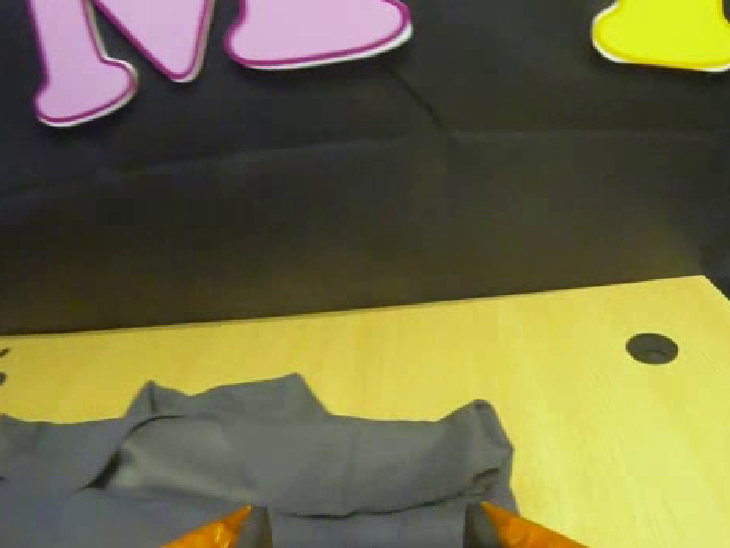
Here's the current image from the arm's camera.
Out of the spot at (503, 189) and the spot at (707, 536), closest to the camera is the spot at (707, 536).
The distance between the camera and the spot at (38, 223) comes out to 49.4 cm.
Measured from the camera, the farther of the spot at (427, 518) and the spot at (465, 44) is the spot at (465, 44).
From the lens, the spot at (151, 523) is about 31.8 cm away.
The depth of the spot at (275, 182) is 46.6 cm.
